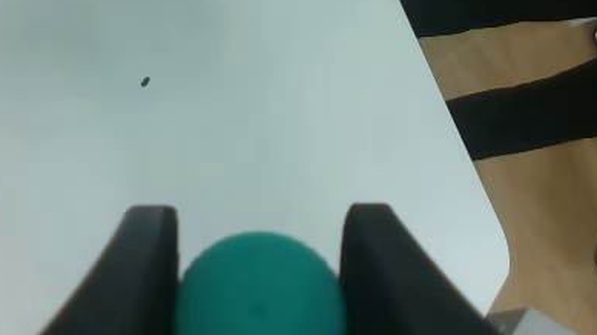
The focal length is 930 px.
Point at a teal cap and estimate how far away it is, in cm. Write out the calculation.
Position in the image: (260, 318)
Opposite edges: (175, 320), (344, 320)
Apparent size = 344 - 175 = 169 px
Actual size ≈ 1.9 cm
Depth = focal length × actual size / apparent size = 930 × 1.9 / 169 = 10.5 cm
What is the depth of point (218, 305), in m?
0.107
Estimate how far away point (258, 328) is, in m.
0.106
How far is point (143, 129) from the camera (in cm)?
42.5
